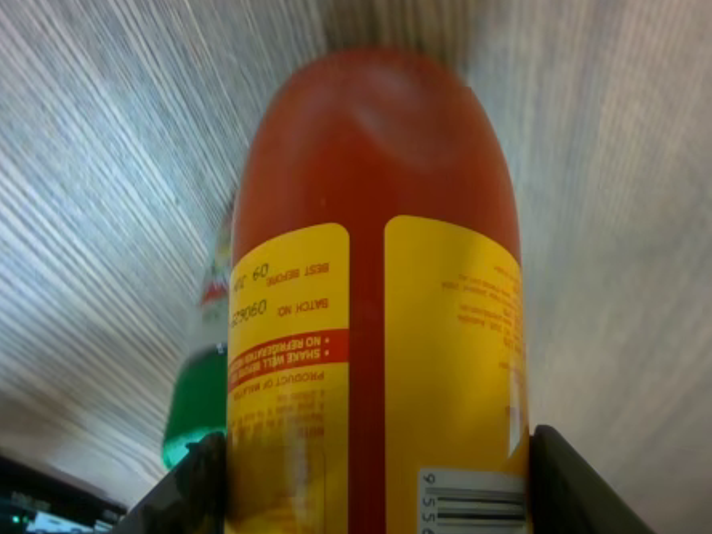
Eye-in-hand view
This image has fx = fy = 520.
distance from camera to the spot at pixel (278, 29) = 135 millimeters
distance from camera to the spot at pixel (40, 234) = 203 millimeters
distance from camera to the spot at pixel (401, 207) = 87 millimeters
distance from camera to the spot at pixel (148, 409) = 335 millimeters
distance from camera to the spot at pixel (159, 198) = 185 millimeters
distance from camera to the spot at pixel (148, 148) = 168 millimeters
